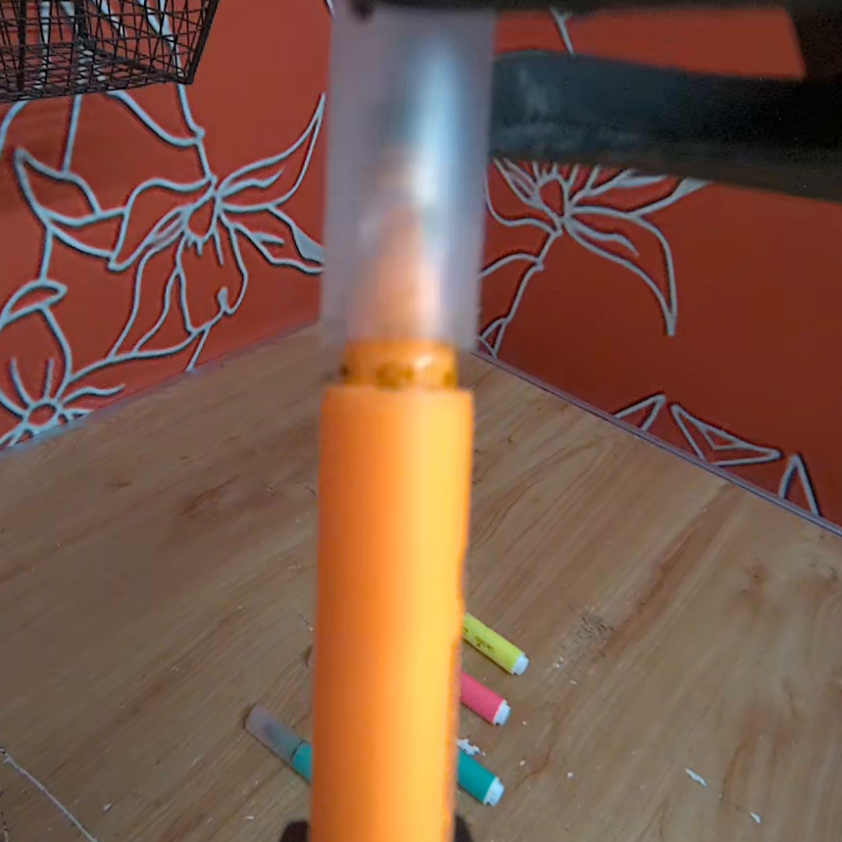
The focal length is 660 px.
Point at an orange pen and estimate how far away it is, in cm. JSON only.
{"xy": [407, 151], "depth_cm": 5.6}
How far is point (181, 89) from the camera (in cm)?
56.6
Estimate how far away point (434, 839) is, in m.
0.065
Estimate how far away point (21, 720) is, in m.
0.379
